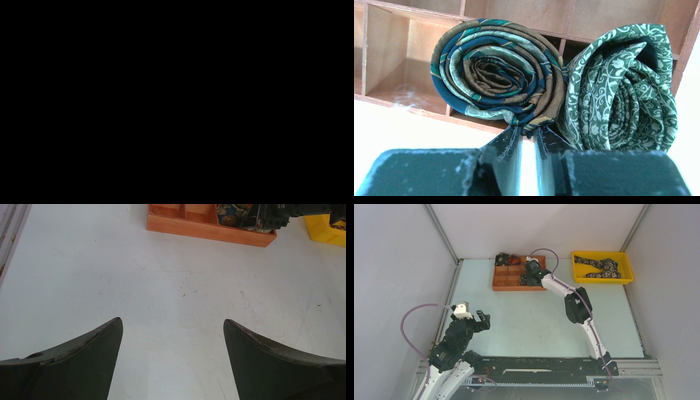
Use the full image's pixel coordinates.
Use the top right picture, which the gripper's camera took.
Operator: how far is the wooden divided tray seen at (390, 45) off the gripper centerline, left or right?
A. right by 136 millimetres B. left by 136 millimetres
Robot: B
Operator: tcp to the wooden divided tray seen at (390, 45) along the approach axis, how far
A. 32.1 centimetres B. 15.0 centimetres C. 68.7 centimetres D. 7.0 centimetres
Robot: D
